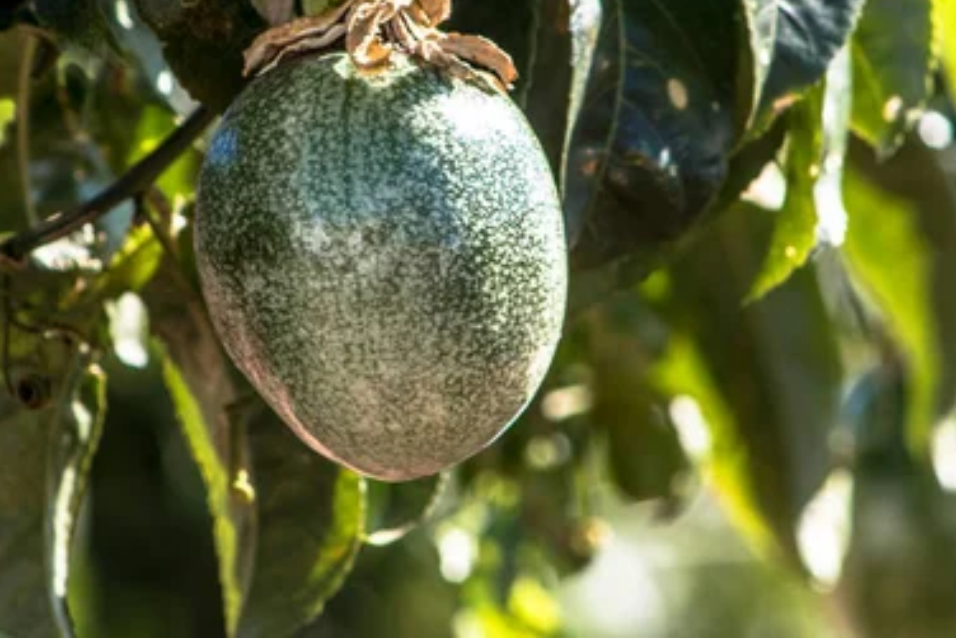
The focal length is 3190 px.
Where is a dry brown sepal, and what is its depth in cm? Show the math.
Pixel: (392, 16)
Opposite edges: (252, 41), (491, 41)
Span in pixels = 491 - 252 = 239 px
True span ≈ 3.9 cm
Depth = focal length * true span / span in pixels = 3190 * 3.9 / 239 = 52.1 cm
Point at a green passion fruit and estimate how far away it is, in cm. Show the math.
Pixel: (385, 257)
Opposite edges: (314, 59), (456, 461)
Span in pixels = sqrt((456 - 314)^2 + (461 - 59)^2) = 426 px
True span ≈ 6.6 cm
Depth = focal length * true span / span in pixels = 3190 * 6.6 / 426 = 49.4 cm
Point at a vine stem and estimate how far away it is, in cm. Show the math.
Pixel: (115, 189)
Opposite edges: (13, 257), (212, 120)
Span in pixels = sqrt((212 - 13)^2 + (257 - 120)^2) = 242 px
True span ≈ 4.5 cm
Depth = focal length * true span / span in pixels = 3190 * 4.5 / 242 = 59.3 cm
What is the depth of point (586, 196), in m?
0.591
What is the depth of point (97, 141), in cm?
68.8
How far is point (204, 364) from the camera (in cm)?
63.5
